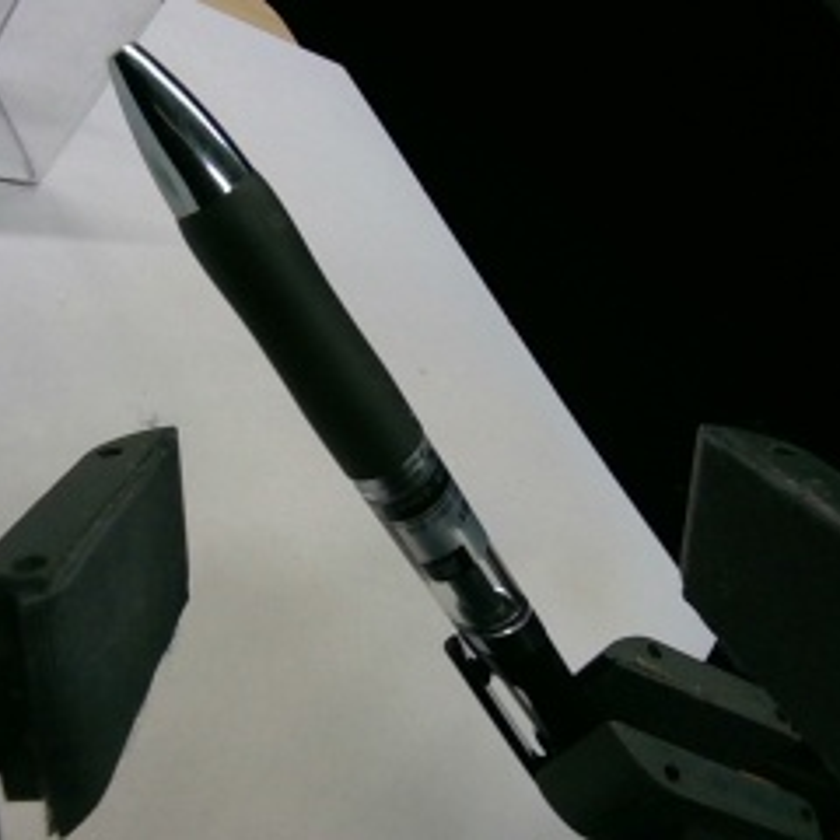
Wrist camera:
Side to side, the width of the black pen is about 1 cm.
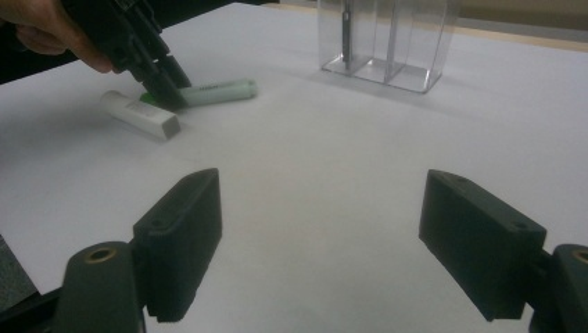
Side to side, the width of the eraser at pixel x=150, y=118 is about 2 cm.
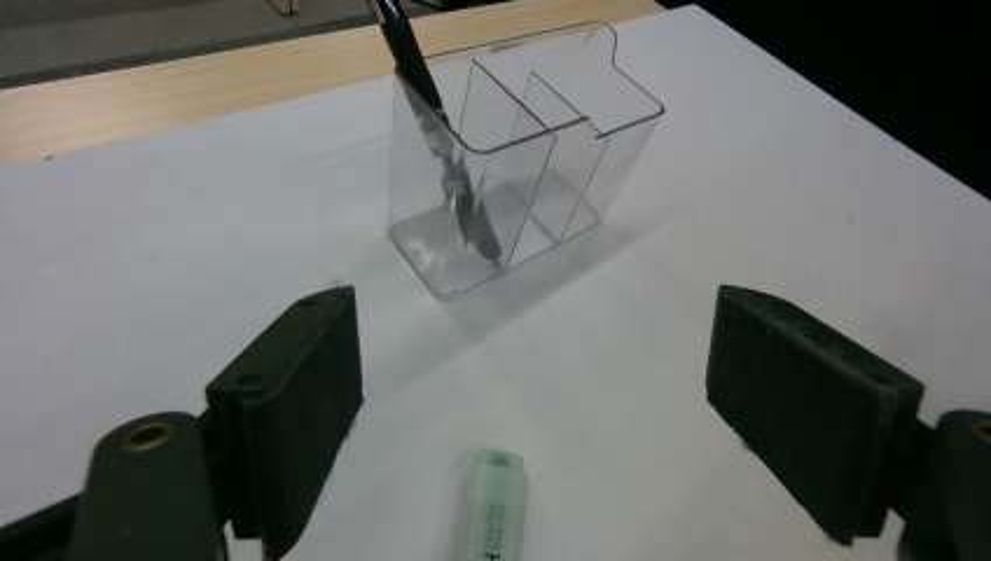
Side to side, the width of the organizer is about 14 cm.
